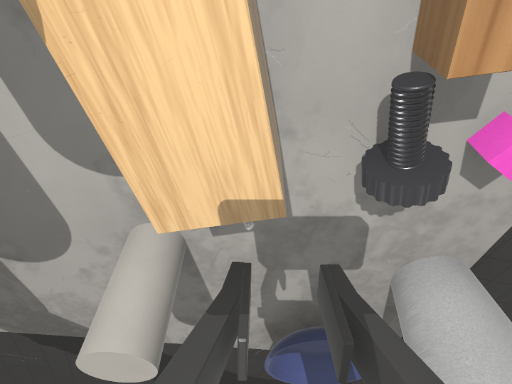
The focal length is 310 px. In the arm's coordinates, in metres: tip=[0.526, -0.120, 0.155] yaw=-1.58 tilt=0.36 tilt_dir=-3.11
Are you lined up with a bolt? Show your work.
Bolt: at (406, 148)
Spot straight below the gripper: (275, 160)
Offset right in the picture ≈ 0.054 m
Offset up in the picture ≈ 0.023 m
Picture right, in the arm's axes = (cos(yaw), sin(yaw)) = (cos(-1.58), sin(-1.58)) = (-0.009, -1.000)
Picture up, in the arm's axes = (-sin(yaw), cos(yaw)) = (1.000, -0.009)
Move = offset right × picture right + offset up × picture up = 0.054 × (-0.009, -1.000) + 0.023 × (1.000, -0.009) = (0.023, -0.054) m
New position = tip + move = (0.526, -0.120) + (0.023, -0.054) = (0.549, -0.174) m
Length of the move = √(0.023² + (-0.054)²) = 0.059 m
Lined up (within 0.02 m)? 0.059 ≥ 0.02, so no
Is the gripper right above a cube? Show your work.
Cube: at (465, 36)
Spot straight below the gripper: (275, 160)
Offset right in the picture ≈ 0.054 m
Offset up in the picture ≈ 0.071 m
Picture right, in the arm's axes = (cos(yaw), sin(yaw)) = (cos(-1.58), sin(-1.58)) = (-0.009, -1.000)
Picture up, in the arm's axes = (-sin(yaw), cos(yaw)) = (1.000, -0.009)
Move = offset right × picture right + offset up × picture up = 0.054 × (-0.009, -1.000) + 0.071 × (1.000, -0.009) = (0.071, -0.055) m
New position = tip + move = (0.526, -0.120) + (0.071, -0.055) = (0.597, -0.175) m
Length of the move = √(0.071² + (-0.055)²) = 0.090 m
Lined up (within 0.02 m)? 0.090 ≥ 0.02, so no
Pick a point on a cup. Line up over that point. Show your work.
Cup: at (453, 321)
Spot straight below the gripper: (275, 160)
Offset right in the picture ≈ 0.107 m
Offset up in the picture ≈ -0.080 m
Picture right, in the arm's axes = (cos(yaw), sin(yaw)) = (cos(-1.58), sin(-1.58)) = (-0.009, -1.000)
Picture up, in the arm's axes = (-sin(yaw), cos(yaw)) = (1.000, -0.009)
Move = offset right × picture right + offset up × picture up = 0.107 × (-0.009, -1.000) + (-0.080) × (1.000, -0.009) = (-0.081, -0.106) m
New position = tip + move = (0.526, -0.120) + (-0.081, -0.106) = (0.445, -0.226) m
Length of the move = √((-0.081)² + (-0.106)²) = 0.133 m
Lined up before moving (within 0.02 m)? 0.133 ≥ 0.02, so no
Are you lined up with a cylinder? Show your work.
Cylinder: at (135, 308)
Spot straight below the gripper: (275, 160)
Offset right in the picture ≈ -0.072 m
Offset up in the picture ≈ -0.052 m
Picture right, in the arm's axes = (cos(yaw), sin(yaw)) = (cos(-1.58), sin(-1.58)) = (-0.009, -1.000)
Picture up, in the arm's axes = (-sin(yaw), cos(yaw)) = (1.000, -0.009)
Move = offset right × picture right + offset up × picture up = -0.072 × (-0.009, -1.000) + (-0.052) × (1.000, -0.009) = (-0.051, 0.072) m
New position = tip + move = (0.526, -0.120) + (-0.051, 0.072) = (0.475, -0.048) m
Length of the move = √((-0.051)² + 0.072²) = 0.088 m
Lined up (within 0.02 m)? 0.088 ≥ 0.02, so no
